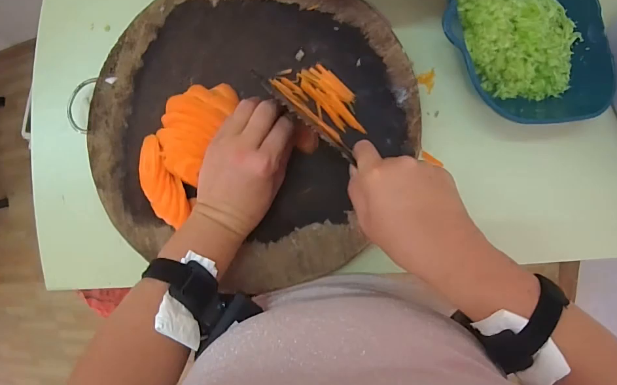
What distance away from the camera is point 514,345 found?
0.786ft

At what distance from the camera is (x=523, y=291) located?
9.47 inches

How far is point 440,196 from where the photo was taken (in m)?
0.27

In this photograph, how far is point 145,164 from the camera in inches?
14.58

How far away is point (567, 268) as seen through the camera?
4.059ft

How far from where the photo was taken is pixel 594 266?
3.323ft

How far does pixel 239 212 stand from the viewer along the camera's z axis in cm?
33.8

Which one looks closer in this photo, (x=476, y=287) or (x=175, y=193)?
(x=476, y=287)

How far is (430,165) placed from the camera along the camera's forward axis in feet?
0.95

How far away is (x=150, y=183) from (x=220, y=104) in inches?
3.94

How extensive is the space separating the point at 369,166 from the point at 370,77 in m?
0.14

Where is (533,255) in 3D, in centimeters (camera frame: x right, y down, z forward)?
(27.2, 7.0, 43.1)

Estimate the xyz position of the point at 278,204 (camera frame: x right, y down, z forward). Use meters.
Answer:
(-0.029, 0.012, 0.397)

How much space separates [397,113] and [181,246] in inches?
9.45

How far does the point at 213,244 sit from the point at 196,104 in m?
0.14

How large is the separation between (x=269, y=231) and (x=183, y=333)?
0.468 ft

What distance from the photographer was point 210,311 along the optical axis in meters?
0.32

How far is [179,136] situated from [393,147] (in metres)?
0.21

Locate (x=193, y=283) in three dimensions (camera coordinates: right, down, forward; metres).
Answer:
(-0.091, 0.068, 0.302)
